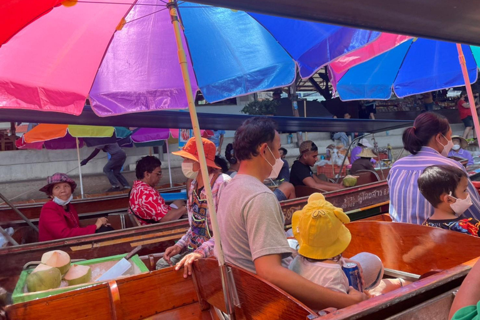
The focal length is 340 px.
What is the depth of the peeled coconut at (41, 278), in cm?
252.9
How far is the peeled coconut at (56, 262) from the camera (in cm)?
268.9
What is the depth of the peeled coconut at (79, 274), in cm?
276.6
